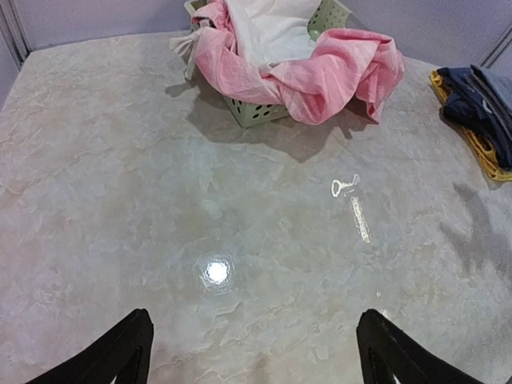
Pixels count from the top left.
**Which way, right or left, is the correct direction to pan the camera to centre the pink garment at (353, 63)?**
right

**If I add a logo on one half, which half keeps it off the part of the pink garment at (353, 63), right or left?**
left

